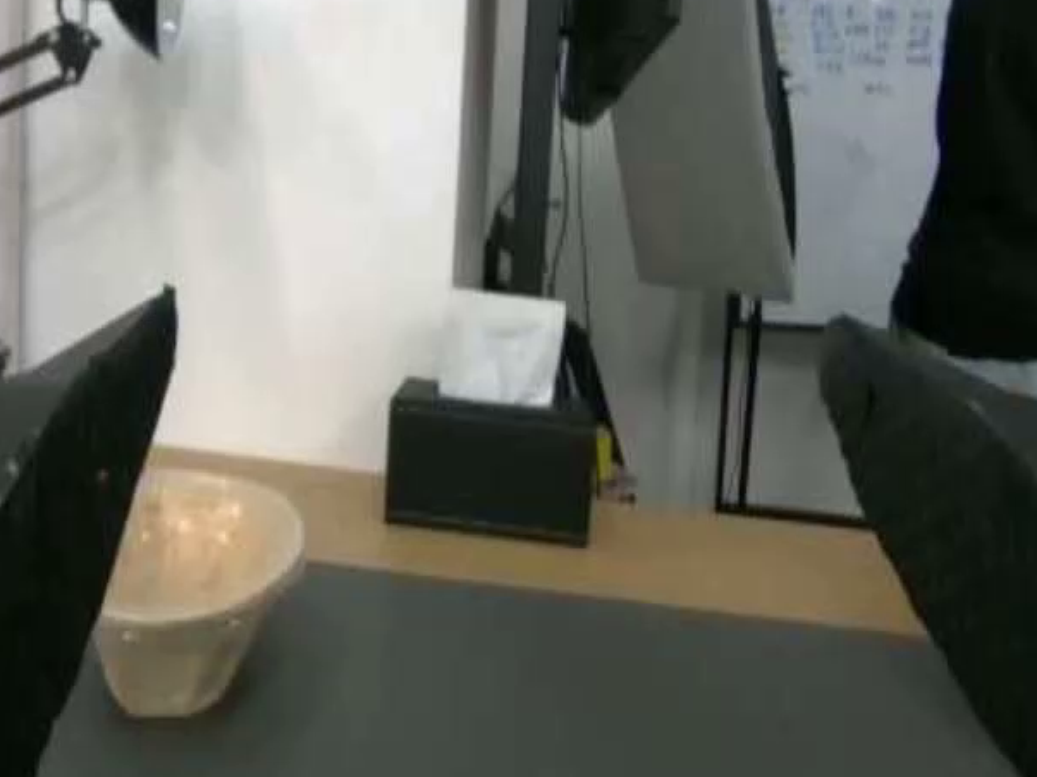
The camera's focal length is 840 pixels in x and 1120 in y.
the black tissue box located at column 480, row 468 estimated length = 195 millimetres
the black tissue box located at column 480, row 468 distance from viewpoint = 796 millimetres
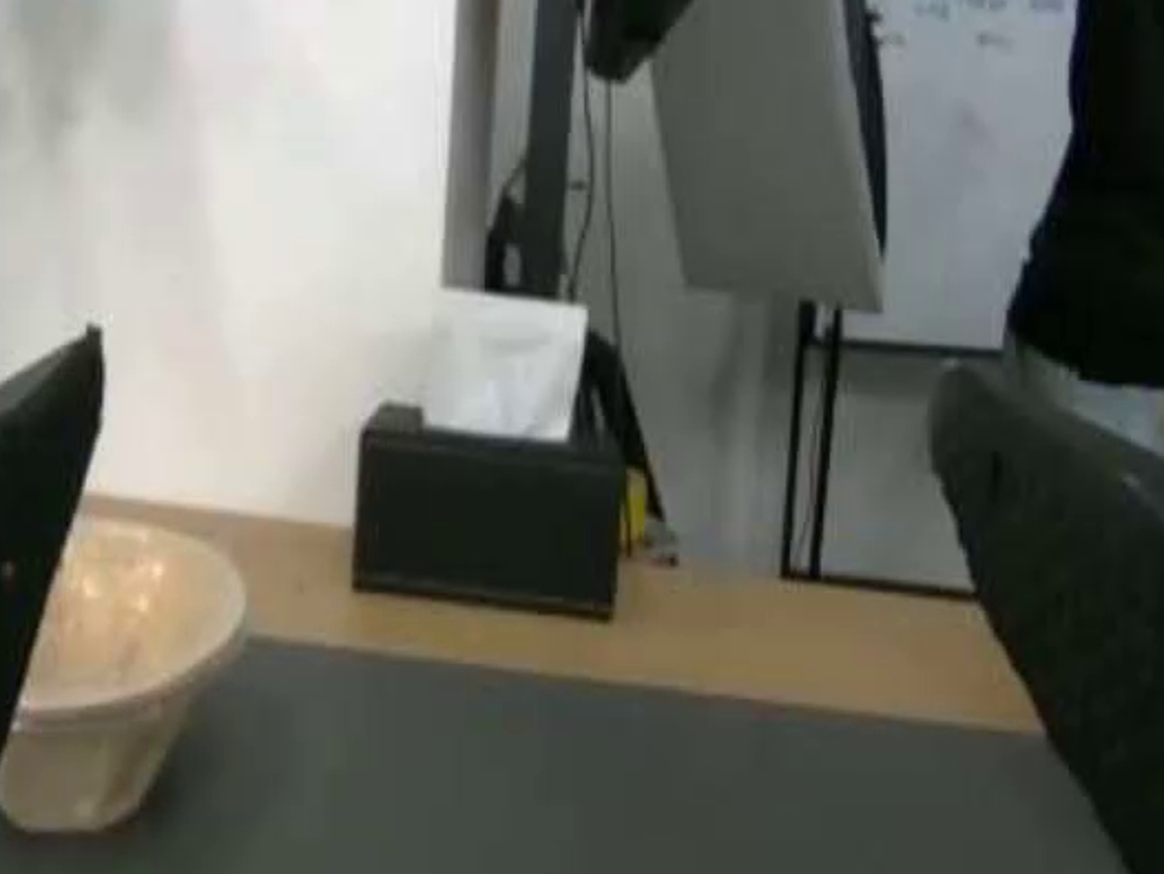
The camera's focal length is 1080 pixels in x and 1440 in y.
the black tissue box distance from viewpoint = 795 millimetres
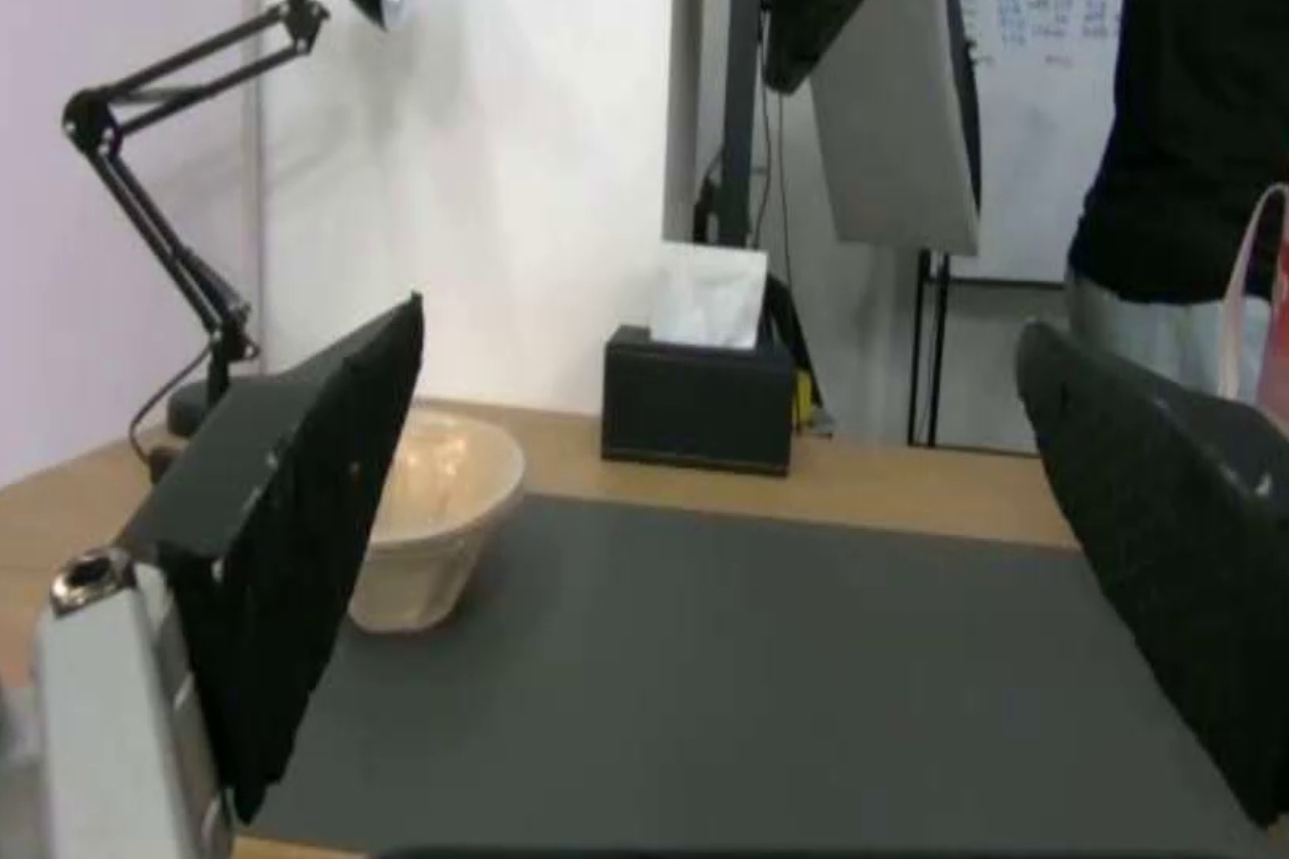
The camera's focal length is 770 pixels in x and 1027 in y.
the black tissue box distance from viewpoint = 797 millimetres
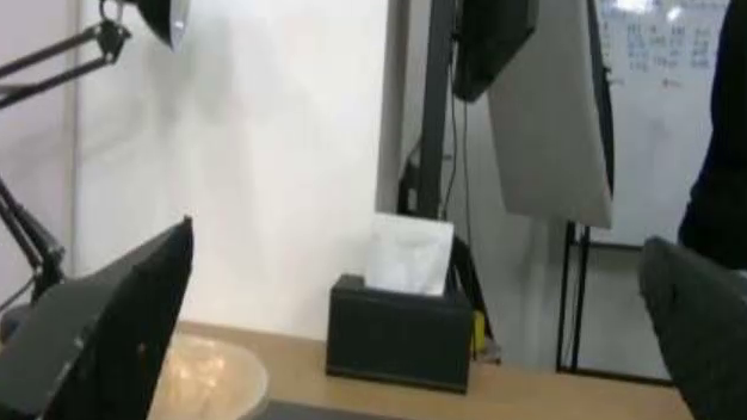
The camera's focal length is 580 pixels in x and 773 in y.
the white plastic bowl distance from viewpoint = 590 millimetres
